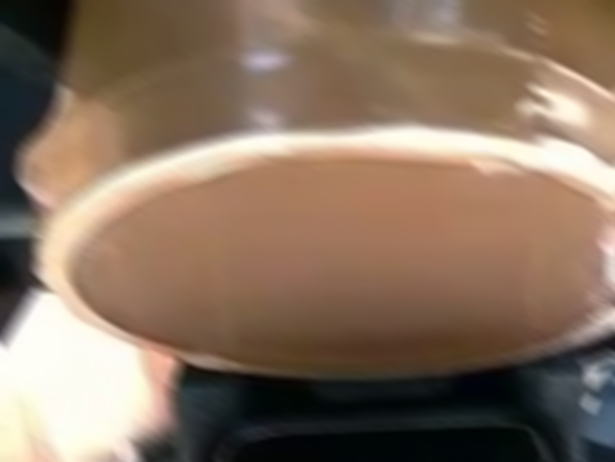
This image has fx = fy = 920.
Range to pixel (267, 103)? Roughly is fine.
About 0.06 m
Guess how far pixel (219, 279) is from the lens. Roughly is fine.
About 0.09 m
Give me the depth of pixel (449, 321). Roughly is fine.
About 0.10 m
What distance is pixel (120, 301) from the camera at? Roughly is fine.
About 0.09 m
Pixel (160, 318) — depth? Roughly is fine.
About 0.10 m
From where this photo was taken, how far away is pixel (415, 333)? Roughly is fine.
About 0.10 m
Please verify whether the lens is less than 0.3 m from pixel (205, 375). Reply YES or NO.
YES
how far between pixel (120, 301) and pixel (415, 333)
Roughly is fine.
About 0.03 m
